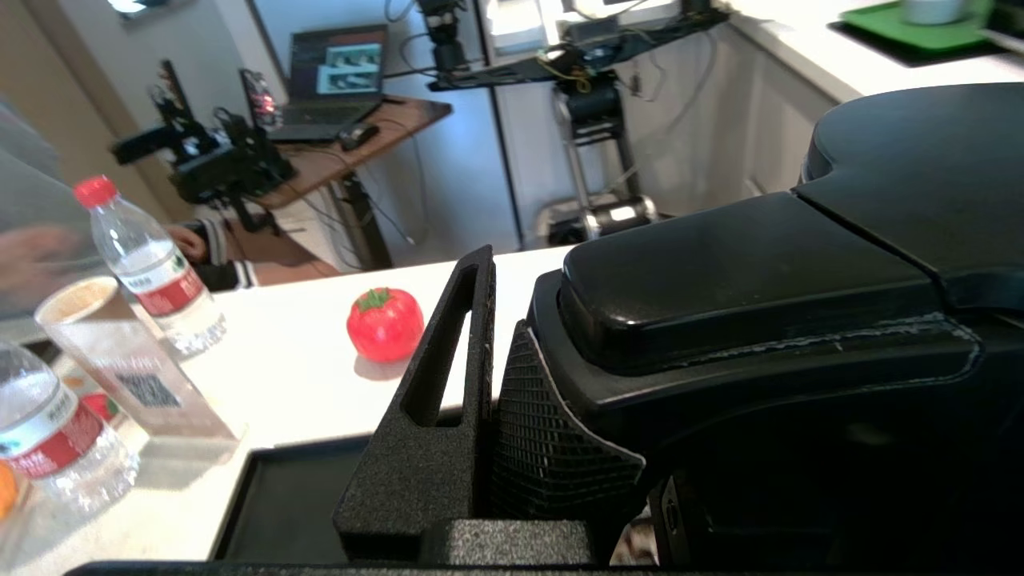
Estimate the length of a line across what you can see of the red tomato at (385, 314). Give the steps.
Physical span ≈ 7.8 cm
Opposite edges: (385, 286), (385, 364)
Span in pixels = 364 − 286 = 78 px
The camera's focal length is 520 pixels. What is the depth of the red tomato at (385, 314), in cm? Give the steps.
Depth = focal length × physical span ÷ span in pixels = 520 × 7.8 ÷ 78 = 52.0 cm
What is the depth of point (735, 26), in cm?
125.1
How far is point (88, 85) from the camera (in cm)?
269.9
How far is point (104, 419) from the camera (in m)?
0.50
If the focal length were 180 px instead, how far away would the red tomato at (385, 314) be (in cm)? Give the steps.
Depth = focal length × physical span ÷ span in pixels = 180 × 7.8 ÷ 78 = 18.0 cm
